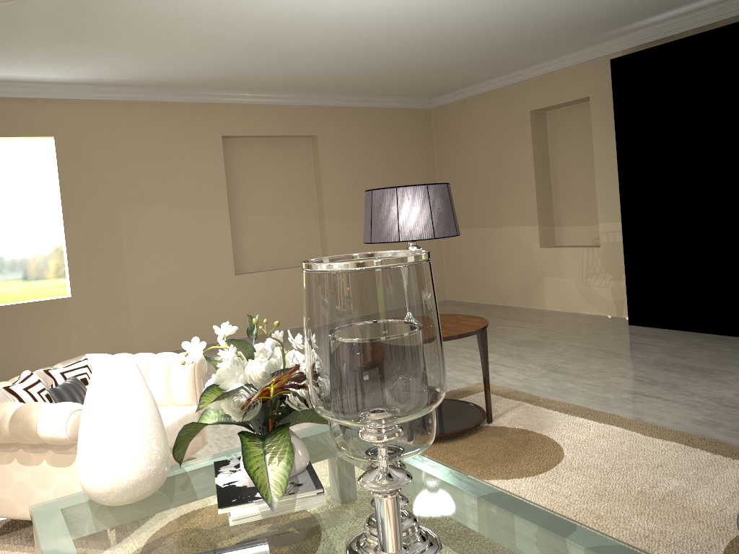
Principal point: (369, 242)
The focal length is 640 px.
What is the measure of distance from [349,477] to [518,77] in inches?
160

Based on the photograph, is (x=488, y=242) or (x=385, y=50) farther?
(x=488, y=242)

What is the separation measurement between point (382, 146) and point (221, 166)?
1.87m

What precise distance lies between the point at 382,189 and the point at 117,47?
256 cm

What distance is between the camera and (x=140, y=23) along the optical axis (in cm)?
394

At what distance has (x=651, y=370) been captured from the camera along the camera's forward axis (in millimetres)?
3822

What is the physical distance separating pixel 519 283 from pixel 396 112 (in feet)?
7.67

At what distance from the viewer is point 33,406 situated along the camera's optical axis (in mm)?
2061

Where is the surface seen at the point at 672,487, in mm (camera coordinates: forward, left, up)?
(2265, -1073, -867)

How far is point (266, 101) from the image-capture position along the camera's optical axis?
6.29 metres

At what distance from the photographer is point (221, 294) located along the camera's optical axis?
605 centimetres

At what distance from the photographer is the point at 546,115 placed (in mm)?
6322

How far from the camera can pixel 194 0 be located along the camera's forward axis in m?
3.63

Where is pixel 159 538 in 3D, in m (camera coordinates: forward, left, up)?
(6.41, 2.10, -2.97)

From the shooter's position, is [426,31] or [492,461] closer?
[492,461]

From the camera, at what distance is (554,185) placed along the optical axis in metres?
6.32

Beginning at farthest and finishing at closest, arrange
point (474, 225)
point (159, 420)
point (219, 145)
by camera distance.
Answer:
point (474, 225), point (219, 145), point (159, 420)

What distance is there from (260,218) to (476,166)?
2.37m

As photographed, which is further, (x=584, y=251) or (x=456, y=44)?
(x=584, y=251)

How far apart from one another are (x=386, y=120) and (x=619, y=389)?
4361 millimetres

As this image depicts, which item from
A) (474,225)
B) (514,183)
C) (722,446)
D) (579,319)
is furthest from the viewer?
(474,225)

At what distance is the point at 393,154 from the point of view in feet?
23.4

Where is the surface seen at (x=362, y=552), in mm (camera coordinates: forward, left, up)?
(1410, 15, -683)
